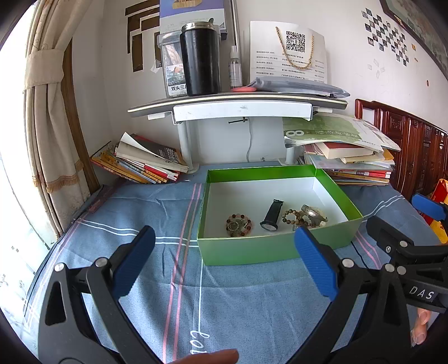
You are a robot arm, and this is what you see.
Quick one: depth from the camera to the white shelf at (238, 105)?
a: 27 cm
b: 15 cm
a
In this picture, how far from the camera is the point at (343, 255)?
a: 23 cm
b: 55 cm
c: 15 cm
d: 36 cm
a
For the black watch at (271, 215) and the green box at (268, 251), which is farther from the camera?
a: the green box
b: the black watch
b
